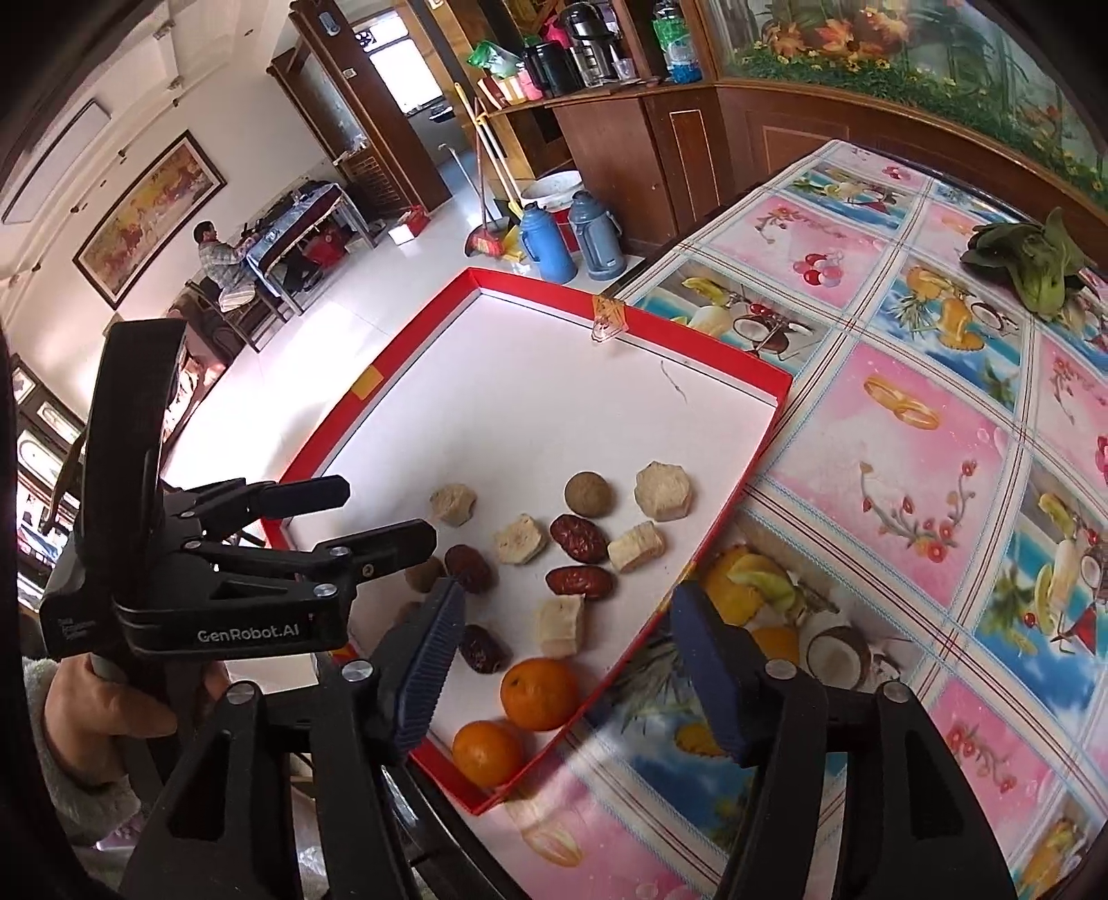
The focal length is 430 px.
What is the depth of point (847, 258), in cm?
25.7
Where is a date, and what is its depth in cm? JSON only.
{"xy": [579, 583], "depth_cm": 18.8}
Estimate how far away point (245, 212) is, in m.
2.65
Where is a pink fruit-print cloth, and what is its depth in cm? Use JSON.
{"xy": [900, 484], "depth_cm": 17.2}
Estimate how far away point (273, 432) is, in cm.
201.1
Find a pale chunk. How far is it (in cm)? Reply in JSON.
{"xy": [559, 626], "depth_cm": 17.0}
